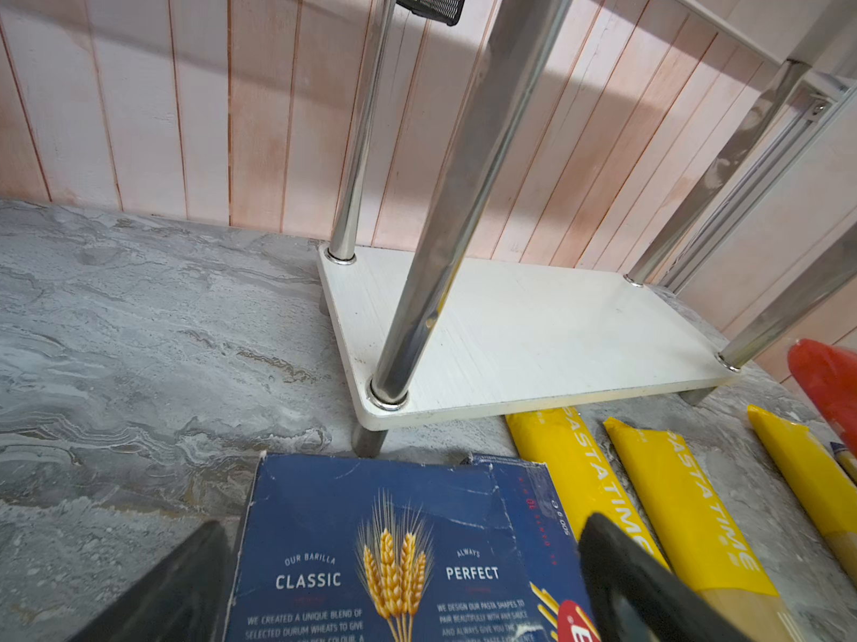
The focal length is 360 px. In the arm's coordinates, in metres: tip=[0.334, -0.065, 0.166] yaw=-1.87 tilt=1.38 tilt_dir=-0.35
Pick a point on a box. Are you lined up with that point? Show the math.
Box: pixel (372, 556)
Going straight down, the gripper lands at: (350, 628)
Error right in the image ≈ 0.007 m
Error up in the image ≈ 0.026 m
Image right, in the arm's axes = (cos(yaw), sin(yaw)) = (cos(-1.87), sin(-1.87)) = (-0.295, -0.956)
Image up, in the arm's axes = (-sin(yaw), cos(yaw)) = (0.956, -0.295)
Move = error right · image right + error up · image up = 0.007 · (-0.295, -0.956) + 0.026 · (0.956, -0.295) = (0.023, -0.014) m
Target = tip + move = (0.334, -0.065) + (0.023, -0.014) = (0.357, -0.079) m
Distance to move = √(0.023² + (-0.014)²) = 0.027 m
Lined up (within 0.02 m)? 0.027 ≥ 0.02, so no
